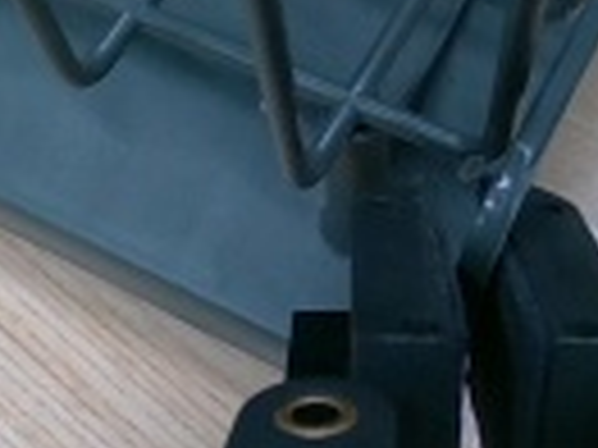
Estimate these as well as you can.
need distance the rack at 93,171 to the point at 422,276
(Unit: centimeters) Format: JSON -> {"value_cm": 6.3}
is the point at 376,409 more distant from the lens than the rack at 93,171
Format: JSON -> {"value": false}
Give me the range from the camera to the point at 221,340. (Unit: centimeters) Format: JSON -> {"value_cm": 14.2}
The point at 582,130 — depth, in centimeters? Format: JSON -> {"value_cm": 15.4}
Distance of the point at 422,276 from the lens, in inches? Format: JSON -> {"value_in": 3.3}
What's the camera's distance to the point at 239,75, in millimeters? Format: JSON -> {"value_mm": 135}
